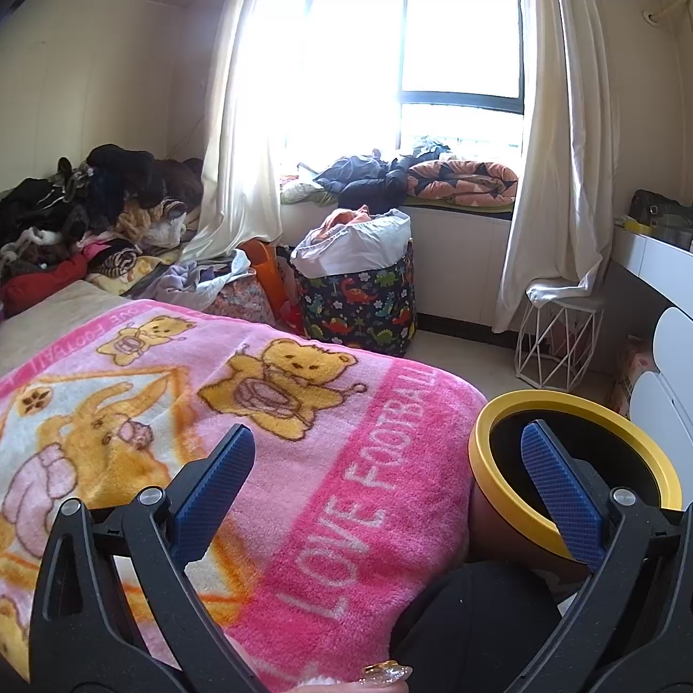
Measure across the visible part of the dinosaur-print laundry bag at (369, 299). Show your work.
Physical size ≈ 50.7 cm
Endpoints: (299, 303), (414, 298)
Size in the image = sqrt((414 - 299)^2 + (303 - 298)^2) = 115 px
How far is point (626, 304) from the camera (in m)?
1.21
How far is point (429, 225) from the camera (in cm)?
149.4
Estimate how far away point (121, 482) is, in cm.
22.9
